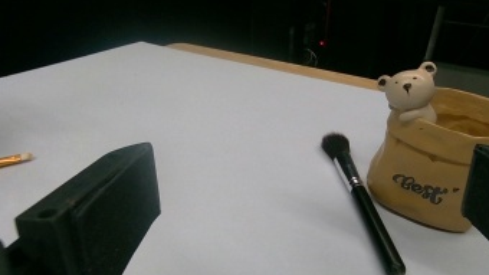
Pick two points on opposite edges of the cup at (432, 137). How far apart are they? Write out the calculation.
True size: about 10.0 cm
Opposite edges: (391, 211), (459, 90)
Apparent size = sqrt((459 - 391)^2 + (211 - 90)^2) = 139 px
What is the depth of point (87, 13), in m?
1.184
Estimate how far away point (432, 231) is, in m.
0.215
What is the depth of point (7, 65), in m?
0.999
